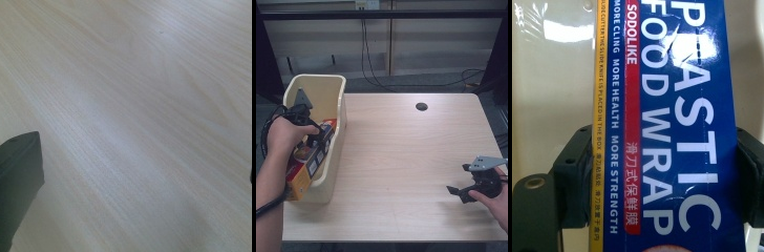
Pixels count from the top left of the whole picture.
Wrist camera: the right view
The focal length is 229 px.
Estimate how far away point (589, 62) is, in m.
0.223
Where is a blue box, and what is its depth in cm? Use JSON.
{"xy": [664, 105], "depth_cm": 8.5}
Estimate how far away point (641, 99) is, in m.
0.085
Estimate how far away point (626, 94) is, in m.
0.085
